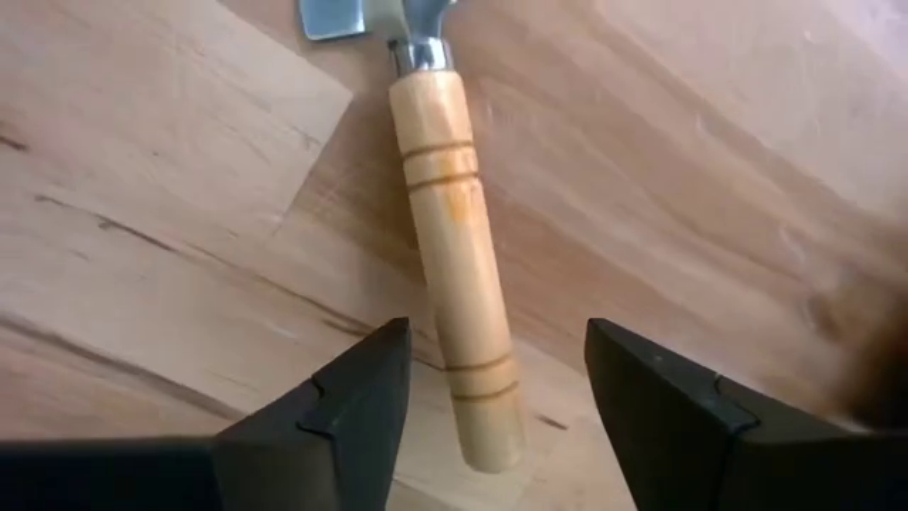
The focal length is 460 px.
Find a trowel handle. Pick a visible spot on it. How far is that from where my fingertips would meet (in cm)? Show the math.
Where the fingertips would meet: pixel (507, 334), depth ≈ 10.9 cm
Trowel handle: pixel (427, 92), depth ≈ 9.5 cm
Ahead = object depth - fingertip depth = 9.5 - 10.9 = -1.4 cm
Right of the fingertips ≈ -1.8 cm
Down from the fingertips ≈ -5.2 cm
Total distance = √(ahead² + right² + down²) = √((-1.4)² + (-1.8)² + (-5.2)²) = 5.7 cm
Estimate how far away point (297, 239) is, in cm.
11.9
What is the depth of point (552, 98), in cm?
12.2
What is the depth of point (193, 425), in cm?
12.4
